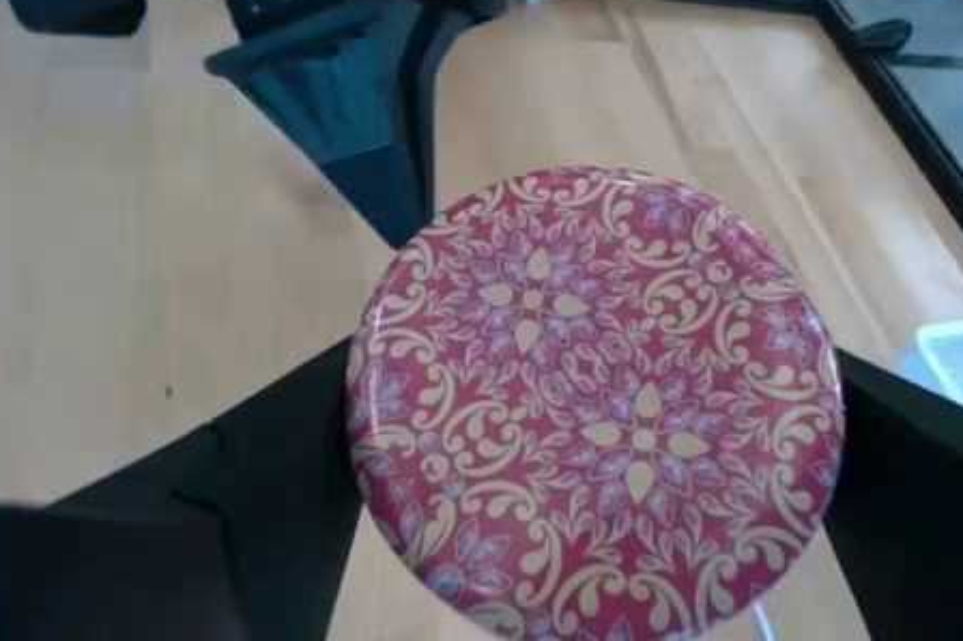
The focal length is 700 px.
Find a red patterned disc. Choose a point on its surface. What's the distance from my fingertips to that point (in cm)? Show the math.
Where the fingertips would meet: pixel (592, 371), depth ≈ 10.9 cm
Red patterned disc: pixel (596, 392), depth ≈ 8.4 cm
Ahead = object depth - fingertip depth = 8.4 - 10.9 = -2.5 cm
Right of the fingertips ≈ -0.2 cm
Down from the fingertips ≈ -0.2 cm
Straight-line distance = √(ahead² + right² + down²) = √((-2.5)² + (-0.2)² + (-0.2)²) = 2.5 cm
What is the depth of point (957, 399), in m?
0.22
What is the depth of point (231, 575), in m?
0.06
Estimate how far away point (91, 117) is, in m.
0.35
